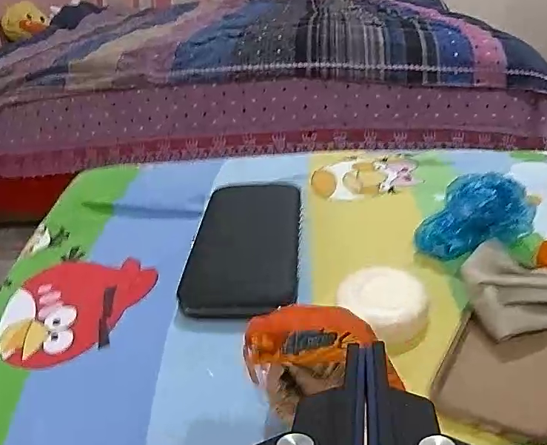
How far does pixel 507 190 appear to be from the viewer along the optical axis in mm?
310

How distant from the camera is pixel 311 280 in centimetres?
31.9

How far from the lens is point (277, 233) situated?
0.346 meters

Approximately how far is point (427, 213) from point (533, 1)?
239.1cm

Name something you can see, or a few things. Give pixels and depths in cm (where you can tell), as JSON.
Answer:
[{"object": "tan phone case", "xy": [502, 374], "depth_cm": 22.5}, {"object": "blue mesh ball", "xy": [476, 215]}, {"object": "black phone", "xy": [243, 248], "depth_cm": 33.4}, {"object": "cartoon tablecloth", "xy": [84, 411], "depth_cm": 23.6}, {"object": "white round lid", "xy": [383, 303], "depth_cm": 26.8}, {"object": "orange snack wrapper", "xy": [302, 340]}]

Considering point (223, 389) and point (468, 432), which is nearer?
point (468, 432)

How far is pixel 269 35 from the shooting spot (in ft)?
3.666

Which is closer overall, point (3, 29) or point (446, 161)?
point (446, 161)

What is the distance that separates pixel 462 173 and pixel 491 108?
0.736 metres

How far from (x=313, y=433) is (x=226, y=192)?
0.326 metres

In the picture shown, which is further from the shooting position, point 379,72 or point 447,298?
point 379,72

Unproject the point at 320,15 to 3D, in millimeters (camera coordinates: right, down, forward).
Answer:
(118, -617, 1269)

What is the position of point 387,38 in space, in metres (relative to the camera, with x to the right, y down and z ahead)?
(0.267, -0.460, 1.051)

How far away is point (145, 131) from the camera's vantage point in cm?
116.2

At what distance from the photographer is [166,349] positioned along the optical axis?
0.274 m

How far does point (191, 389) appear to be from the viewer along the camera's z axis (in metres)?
0.246

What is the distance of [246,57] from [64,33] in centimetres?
139.0

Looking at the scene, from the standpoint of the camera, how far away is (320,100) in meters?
1.083
